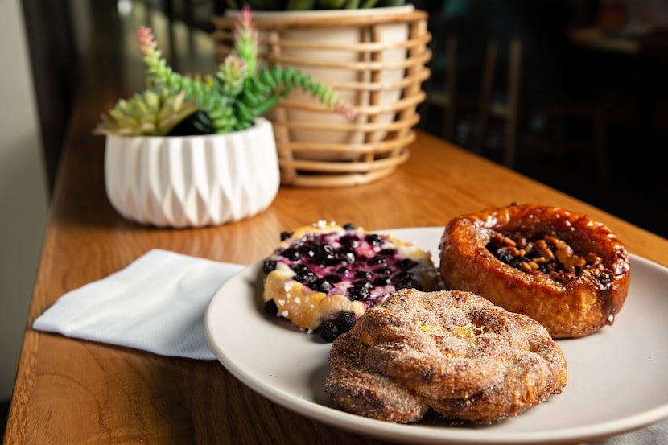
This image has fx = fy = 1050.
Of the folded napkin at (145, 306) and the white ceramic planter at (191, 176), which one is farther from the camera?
Farther: the white ceramic planter
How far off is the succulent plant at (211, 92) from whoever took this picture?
Looks like 72.2cm.
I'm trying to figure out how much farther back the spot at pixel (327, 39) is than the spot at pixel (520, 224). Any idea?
Roughly 18.7cm farther from the camera.
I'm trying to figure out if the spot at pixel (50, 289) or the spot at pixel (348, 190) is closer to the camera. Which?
The spot at pixel (50, 289), by the look of it.
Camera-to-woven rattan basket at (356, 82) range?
Around 79.6cm.
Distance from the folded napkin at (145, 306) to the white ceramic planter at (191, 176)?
Best guess: 13.7cm.
